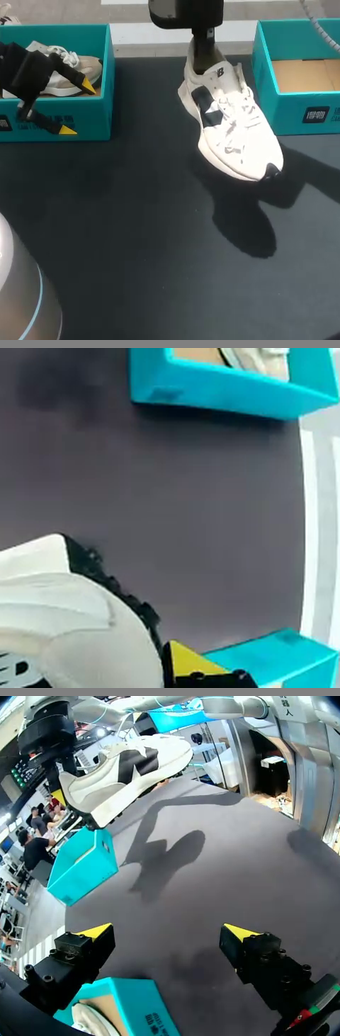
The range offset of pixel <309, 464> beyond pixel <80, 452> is 1195 millimetres.
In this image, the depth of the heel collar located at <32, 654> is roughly 67 millimetres.
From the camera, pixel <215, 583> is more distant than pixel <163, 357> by 181 millimetres.
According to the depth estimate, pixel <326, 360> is 404 millimetres from the camera.
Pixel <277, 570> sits 531 millimetres from the camera.
